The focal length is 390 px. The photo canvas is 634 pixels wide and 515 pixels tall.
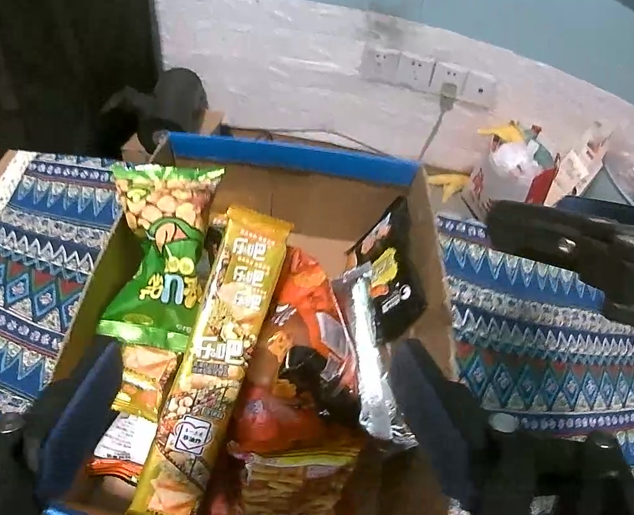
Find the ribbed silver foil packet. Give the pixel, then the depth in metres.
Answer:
(370, 367), 0.266 metres

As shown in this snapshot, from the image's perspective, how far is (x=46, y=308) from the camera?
317mm

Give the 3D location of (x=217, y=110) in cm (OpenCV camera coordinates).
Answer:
(-25.7, -38.9, 96.4)

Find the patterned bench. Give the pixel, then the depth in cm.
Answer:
(546,348), 37.3 cm

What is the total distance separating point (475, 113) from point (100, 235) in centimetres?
89.0

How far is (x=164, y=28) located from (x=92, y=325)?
2.795 ft

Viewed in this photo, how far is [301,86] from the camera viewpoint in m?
0.901

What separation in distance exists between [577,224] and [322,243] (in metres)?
0.311

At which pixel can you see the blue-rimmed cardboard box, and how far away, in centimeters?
(290, 159), 32.6 centimeters

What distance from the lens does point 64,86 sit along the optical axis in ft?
1.770

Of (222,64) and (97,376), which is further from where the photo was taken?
(222,64)

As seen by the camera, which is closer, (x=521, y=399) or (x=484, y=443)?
(x=484, y=443)

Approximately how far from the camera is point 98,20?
1.806 feet

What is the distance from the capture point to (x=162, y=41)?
81.3cm

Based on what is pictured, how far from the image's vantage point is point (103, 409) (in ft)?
0.293

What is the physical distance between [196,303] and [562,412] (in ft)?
1.241

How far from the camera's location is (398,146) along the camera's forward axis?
1010mm

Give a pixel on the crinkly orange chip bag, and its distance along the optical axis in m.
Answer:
(290, 489), 0.195 m

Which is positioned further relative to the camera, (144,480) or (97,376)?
(144,480)

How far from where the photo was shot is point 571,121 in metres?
0.842

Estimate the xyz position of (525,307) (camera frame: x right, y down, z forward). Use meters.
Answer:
(0.235, 0.057, 0.394)
